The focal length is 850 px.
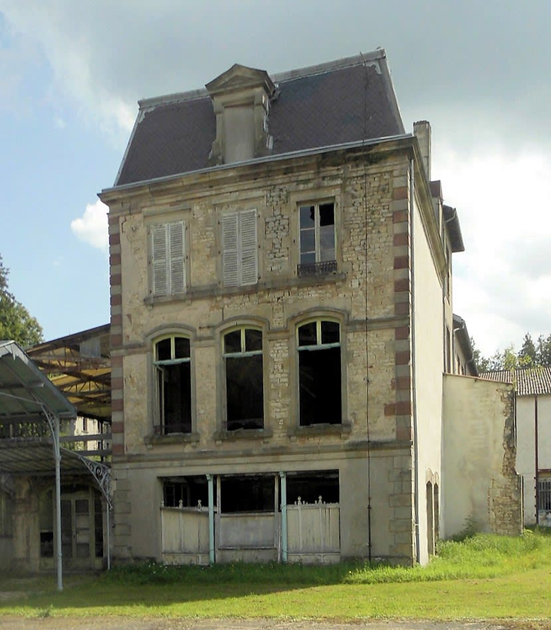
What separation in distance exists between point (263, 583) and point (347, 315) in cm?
592

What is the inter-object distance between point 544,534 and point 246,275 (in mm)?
14456

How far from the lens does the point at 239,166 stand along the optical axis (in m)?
19.8

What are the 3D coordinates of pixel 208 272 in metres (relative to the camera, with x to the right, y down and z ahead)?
(-1.59, -1.01, 20.06)

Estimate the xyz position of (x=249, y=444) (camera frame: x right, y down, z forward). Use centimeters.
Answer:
(-58, 291, 1913)

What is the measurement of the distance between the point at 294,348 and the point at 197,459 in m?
3.40

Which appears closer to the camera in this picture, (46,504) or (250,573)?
(250,573)

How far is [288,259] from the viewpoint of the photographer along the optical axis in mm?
19407

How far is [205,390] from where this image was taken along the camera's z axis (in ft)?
64.6

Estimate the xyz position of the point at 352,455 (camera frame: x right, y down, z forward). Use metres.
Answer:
(1.66, 3.03, 18.31)

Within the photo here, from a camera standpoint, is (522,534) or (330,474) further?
(522,534)

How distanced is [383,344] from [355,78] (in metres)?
6.76

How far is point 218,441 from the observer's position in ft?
63.6

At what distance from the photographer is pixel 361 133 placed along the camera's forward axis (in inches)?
769

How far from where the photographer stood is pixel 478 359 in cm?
7110

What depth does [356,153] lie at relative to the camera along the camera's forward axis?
18952 mm

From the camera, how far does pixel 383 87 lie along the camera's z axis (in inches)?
788

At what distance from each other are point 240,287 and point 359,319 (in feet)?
9.65

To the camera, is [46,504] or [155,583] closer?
[155,583]

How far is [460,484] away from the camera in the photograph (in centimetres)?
2341

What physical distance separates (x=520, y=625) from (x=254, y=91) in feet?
45.2
